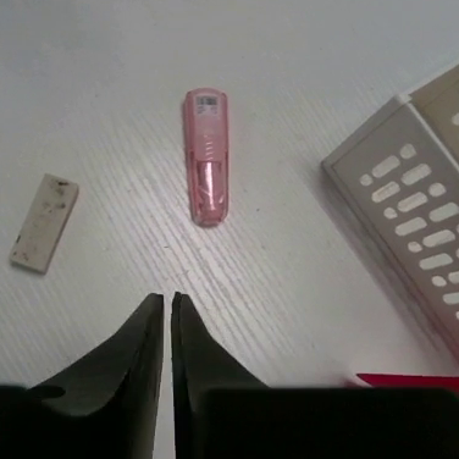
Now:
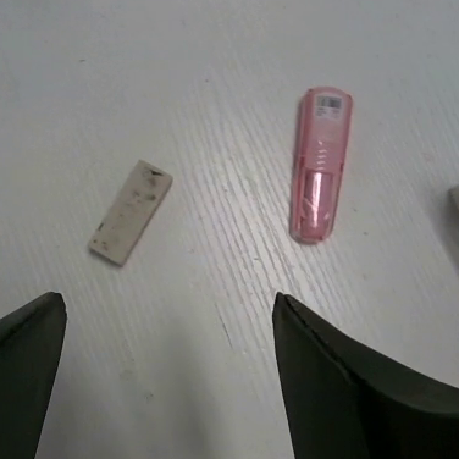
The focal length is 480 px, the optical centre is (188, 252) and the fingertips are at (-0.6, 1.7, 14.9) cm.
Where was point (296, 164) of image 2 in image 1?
[188, 158]
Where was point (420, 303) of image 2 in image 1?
[313, 261]
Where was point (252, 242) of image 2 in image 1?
[160, 232]
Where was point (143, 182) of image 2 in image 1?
[52, 193]
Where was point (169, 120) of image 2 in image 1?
[68, 135]
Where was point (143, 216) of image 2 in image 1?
[57, 224]
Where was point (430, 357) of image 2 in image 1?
[329, 307]
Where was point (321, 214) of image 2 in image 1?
[216, 198]
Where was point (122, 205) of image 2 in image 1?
[36, 217]
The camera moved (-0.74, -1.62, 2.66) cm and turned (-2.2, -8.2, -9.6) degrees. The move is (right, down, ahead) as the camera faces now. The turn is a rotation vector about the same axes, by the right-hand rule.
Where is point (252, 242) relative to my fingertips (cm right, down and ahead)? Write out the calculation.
Match in image 1: (160, 232)
Lens distortion: small
With the camera's turn undone = (160, 232) rotated by (2.2, 8.2, 9.6) degrees = (234, 215)
Shift in y = 215 − 242 = -27 px
Pixels from centre = 215 − 252 = -37 px
Depth = (focal length × move down − pixels from centre × move ahead) / shift = (480 × (-1.62) − (-37) × 2.66) / (-27) = (-777.6 − (-98.42)) / (-27) = -679.18 / (-27) = 25.2 cm
Right of the camera = (x − centre x) × depth / focal length = (252 − 188) × 25.2 / 480 = 3.4 cm
Down from the camera = (y − centre y) × depth / focal length = (242 − 252) × 25.2 / 480 = -0.5 cm
Offset = (right, down, depth) − fingertips = (3.4, -0.5, 25.2) − (-0.6, 1.7, 14.9) = (4.0, -2.2, 10.3) cm
Is that point where the fingertips would close? no
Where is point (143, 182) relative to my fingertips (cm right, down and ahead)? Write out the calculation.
Match in image 1: (52, 193)
Lens distortion: small
With the camera's turn undone = (52, 193) rotated by (2.2, 8.2, 9.6) degrees = (136, 160)
Shift in y = 160 − 182 = -22 px
Pixels from centre = 160 − 252 = -92 px
Depth = (focal length × move down − pixels from centre × move ahead) / shift = (480 × (-1.62) − (-92) × 2.66) / (-22) = (-777.6 − (-244.72)) / (-22) = -532.88 / (-22) = 24.2 cm
Right of the camera = (x − centre x) × depth / focal length = (143 − 188) × 24.2 / 480 = -2.3 cm
Down from the camera = (y − centre y) × depth / focal length = (182 − 252) × 24.2 / 480 = -3.5 cm
Offset = (right, down, depth) − fingertips = (-2.3, -3.5, 24.2) − (-0.6, 1.7, 14.9) = (-1.7, -5.2, 9.3) cm
Is that point where the fingertips would close? no
